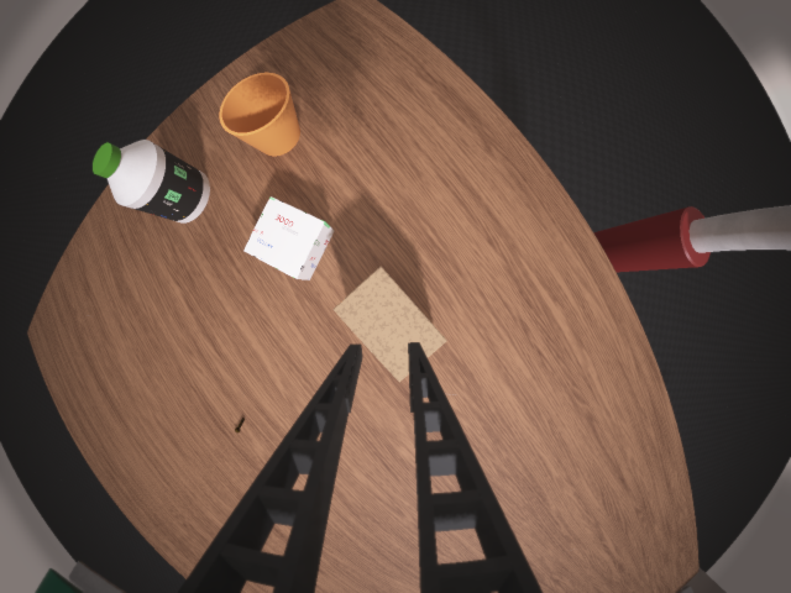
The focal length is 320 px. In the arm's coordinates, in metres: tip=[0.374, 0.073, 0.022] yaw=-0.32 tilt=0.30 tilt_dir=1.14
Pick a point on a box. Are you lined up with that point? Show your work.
Box: pixel (388, 321)
Where the gripper would land: (389, 323)
Offset right in the image ≈ 0.000 m
Offset up in the image ≈ 0.001 m
Image right, in the arm's axes = (cos(yaw), sin(yaw)) = (cos(-0.32), sin(-0.32)) = (0.949, -0.315)
Image up, in the arm's axes = (-sin(yaw), cos(yaw)) = (0.315, 0.949)
Move = offset right * image right + offset up * image up = 0.000 * (0.949, -0.315) + 0.001 * (0.315, 0.949) = (0.000, 0.001) m
Target = tip + move = (0.374, 0.073) + (0.000, 0.001) = (0.374, 0.074) m
Distance to move = sqrt(0.000^2 + 0.001^2) = 0.001 m
Lined up (within 0.02 m)? 0.001 < 0.02, so yes
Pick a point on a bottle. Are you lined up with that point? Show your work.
Bottle: pixel (152, 180)
Where the gripper would land: (389, 323)
Offset right in the image ≈ -0.217 m
Offset up in the image ≈ 0.138 m
Image right, in the arm's axes = (cos(yaw), sin(yaw)) = (cos(-0.32), sin(-0.32)) = (0.949, -0.315)
Image up, in the arm's axes = (-sin(yaw), cos(yaw)) = (0.315, 0.949)
Move = offset right * image right + offset up * image up = -0.217 * (0.949, -0.315) + 0.138 * (0.315, 0.949) = (-0.162, 0.199) m
Target = tip + move = (0.374, 0.073) + (-0.162, 0.199) = (0.212, 0.272) m
Distance to move = sqrt((-0.162)^2 + 0.199^2) = 0.257 m
Lined up (within 0.02 m)? 0.257 >= 0.02, so no
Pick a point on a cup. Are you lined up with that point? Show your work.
Cup: pixel (258, 110)
Where the gripper would land: (389, 323)
Offset right in the image ≈ -0.139 m
Offset up in the image ≈ 0.233 m
Image right, in the arm's axes = (cos(yaw), sin(yaw)) = (cos(-0.32), sin(-0.32)) = (0.949, -0.315)
Image up, in the arm's axes = (-sin(yaw), cos(yaw)) = (0.315, 0.949)
Move = offset right * image right + offset up * image up = -0.139 * (0.949, -0.315) + 0.233 * (0.315, 0.949) = (-0.059, 0.265) m
Target = tip + move = (0.374, 0.073) + (-0.059, 0.265) = (0.315, 0.338) m
Distance to move = sqrt((-0.059)^2 + 0.265^2) = 0.271 m
Lined up (within 0.02 m)? 0.271 >= 0.02, so no
